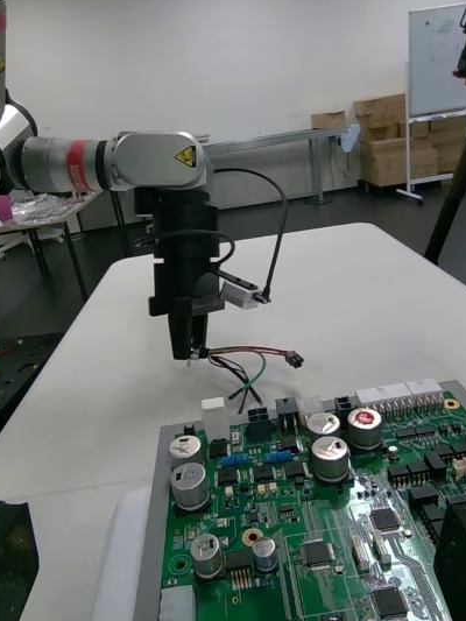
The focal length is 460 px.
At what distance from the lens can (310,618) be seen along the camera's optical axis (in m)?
0.17

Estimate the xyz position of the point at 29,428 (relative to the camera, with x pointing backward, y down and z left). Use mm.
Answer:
(-576, 146, 252)

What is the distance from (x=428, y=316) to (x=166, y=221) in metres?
0.42

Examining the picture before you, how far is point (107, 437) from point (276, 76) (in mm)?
5113

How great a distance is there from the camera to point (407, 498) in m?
0.21

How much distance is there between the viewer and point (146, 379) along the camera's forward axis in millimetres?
646

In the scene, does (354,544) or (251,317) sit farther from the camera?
(251,317)

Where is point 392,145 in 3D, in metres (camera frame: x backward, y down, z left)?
(-4.724, -1.746, -1.675)

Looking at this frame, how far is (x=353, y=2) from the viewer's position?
462.7cm

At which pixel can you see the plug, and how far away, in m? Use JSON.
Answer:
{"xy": [296, 359], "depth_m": 0.592}

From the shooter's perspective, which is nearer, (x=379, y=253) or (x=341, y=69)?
(x=379, y=253)

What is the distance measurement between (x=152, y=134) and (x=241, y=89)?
4.87m

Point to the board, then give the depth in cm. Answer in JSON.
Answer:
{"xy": [318, 541], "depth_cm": 20.3}

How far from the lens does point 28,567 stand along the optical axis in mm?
104

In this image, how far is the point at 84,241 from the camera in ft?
16.42

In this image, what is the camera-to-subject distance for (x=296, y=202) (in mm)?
5230

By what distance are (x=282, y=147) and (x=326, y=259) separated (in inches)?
176.20

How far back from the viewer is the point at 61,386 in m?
0.66
